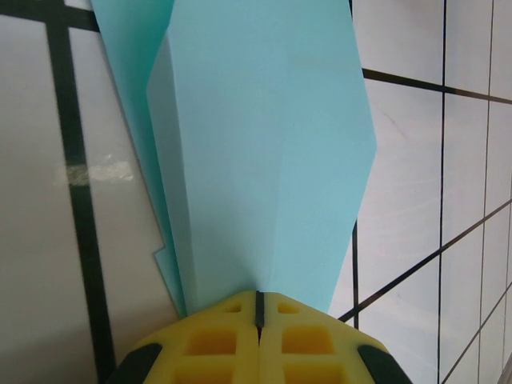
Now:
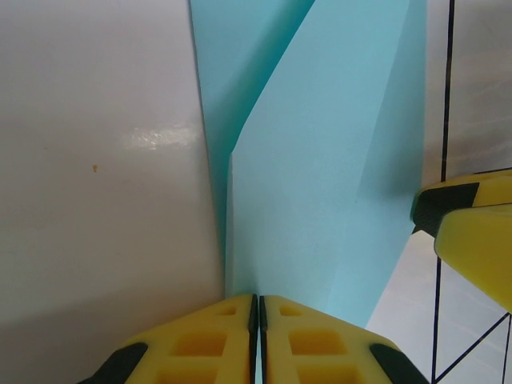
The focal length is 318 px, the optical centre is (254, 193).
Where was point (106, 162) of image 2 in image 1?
out of view
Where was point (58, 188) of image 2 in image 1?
out of view
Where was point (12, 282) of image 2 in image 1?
out of view
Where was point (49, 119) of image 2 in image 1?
out of view
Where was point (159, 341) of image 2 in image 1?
on the gripper
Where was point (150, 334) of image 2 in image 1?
on the gripper
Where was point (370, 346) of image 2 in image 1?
on the gripper
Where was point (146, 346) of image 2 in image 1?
on the gripper
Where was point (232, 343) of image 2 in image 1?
on the gripper
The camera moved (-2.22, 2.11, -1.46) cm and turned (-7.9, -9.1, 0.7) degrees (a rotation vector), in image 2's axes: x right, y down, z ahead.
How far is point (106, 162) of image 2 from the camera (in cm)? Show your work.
In image 1: out of view, so can't triangulate
Depth ≈ 6.9 cm
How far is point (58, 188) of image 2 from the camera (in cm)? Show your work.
In image 1: out of view, so can't triangulate
Depth ≈ 6.5 cm
